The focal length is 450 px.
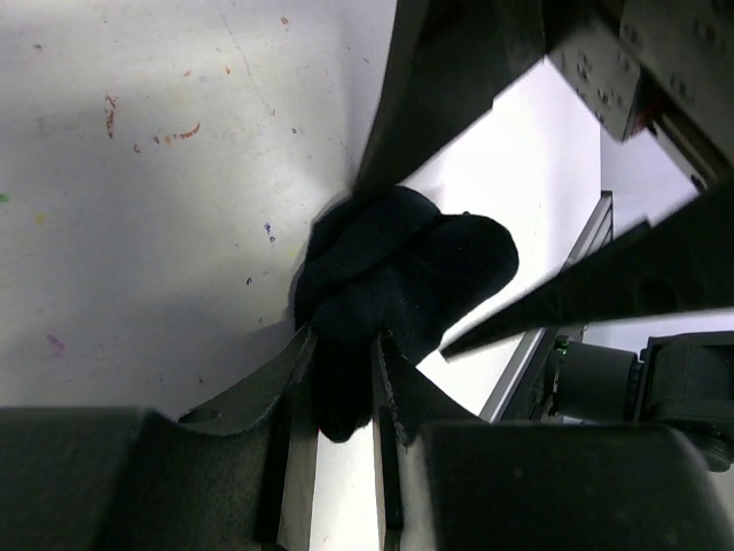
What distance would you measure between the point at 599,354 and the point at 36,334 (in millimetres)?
370

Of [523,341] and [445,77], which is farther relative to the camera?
[523,341]

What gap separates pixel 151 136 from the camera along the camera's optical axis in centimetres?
10.6

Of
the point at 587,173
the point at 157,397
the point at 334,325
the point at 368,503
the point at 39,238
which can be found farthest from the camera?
the point at 587,173

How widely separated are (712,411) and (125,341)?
330mm

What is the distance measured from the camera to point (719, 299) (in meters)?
0.071

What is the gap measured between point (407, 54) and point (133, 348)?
10.2cm

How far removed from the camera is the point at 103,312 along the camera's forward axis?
3.99 inches

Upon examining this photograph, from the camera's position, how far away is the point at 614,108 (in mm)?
125

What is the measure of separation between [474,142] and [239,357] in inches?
6.84

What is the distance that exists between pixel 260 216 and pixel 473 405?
0.200 m

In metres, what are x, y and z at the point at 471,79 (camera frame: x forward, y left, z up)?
(0.135, -0.032, 0.060)

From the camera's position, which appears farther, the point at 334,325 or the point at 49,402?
the point at 334,325

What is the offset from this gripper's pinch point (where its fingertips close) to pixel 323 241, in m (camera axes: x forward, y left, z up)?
(0.004, 0.008, 0.030)

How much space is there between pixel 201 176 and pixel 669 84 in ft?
0.358

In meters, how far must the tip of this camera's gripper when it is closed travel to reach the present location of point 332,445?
0.051

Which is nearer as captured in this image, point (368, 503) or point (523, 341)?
point (368, 503)

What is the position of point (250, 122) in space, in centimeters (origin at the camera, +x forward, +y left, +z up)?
(12.7, 3.3, 4.4)

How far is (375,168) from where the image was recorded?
0.152m

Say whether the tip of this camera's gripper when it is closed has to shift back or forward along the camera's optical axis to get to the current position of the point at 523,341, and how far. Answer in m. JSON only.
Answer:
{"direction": "forward", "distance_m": 0.195}

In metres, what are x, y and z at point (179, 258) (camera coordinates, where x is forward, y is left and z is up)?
(0.115, 0.048, 0.005)

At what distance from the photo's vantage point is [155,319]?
0.111m

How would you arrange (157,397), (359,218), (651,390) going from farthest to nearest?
(651,390) > (359,218) > (157,397)

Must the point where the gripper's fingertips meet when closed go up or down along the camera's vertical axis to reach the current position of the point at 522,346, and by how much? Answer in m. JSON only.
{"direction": "down", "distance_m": 0.034}

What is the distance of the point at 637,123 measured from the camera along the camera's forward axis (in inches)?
4.89

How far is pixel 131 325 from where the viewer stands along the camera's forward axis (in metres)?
0.106

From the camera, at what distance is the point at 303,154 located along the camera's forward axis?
144 millimetres
